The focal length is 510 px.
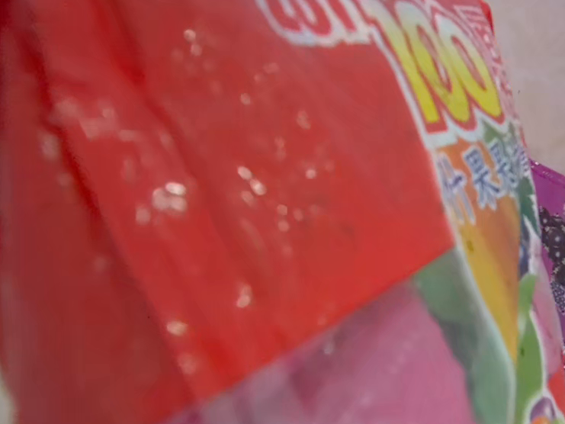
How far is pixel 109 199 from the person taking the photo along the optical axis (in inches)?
2.37

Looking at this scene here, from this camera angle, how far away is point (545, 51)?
1.627 feet

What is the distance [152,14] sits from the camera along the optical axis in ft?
0.215

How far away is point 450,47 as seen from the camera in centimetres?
10.6

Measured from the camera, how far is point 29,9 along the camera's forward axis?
62 mm

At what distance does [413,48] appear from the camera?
0.096 m

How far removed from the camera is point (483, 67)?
115 mm

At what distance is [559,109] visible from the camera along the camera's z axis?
18.76 inches
